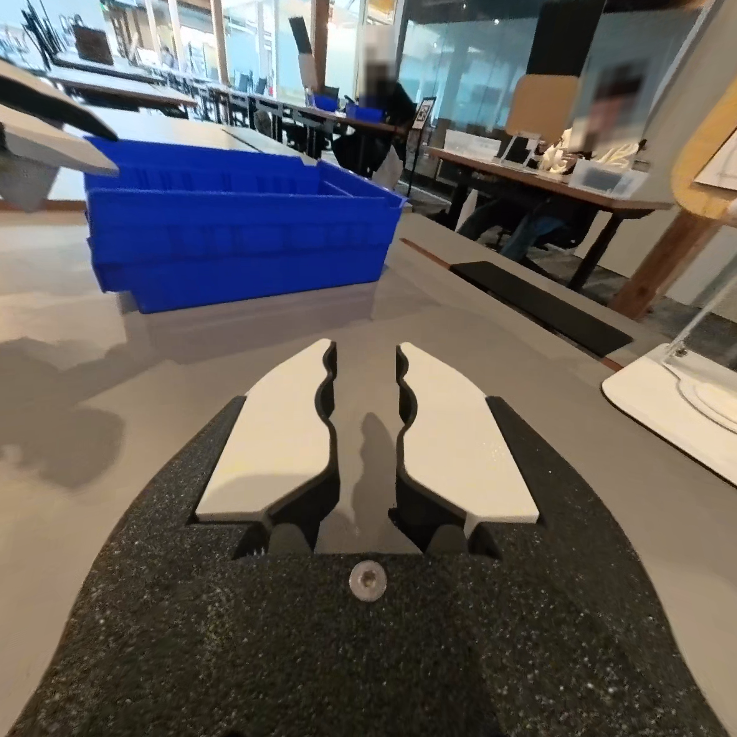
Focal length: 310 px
Tell me how far into the scene point (x=43, y=374) sits, measured from the camera. In cm, please.
20.8 cm
the depth at point (x=667, y=532)? In cm, please.
19.5 cm
Checking: how far is point (x=524, y=461) from my camera right now? In cm, please.
7.3 cm
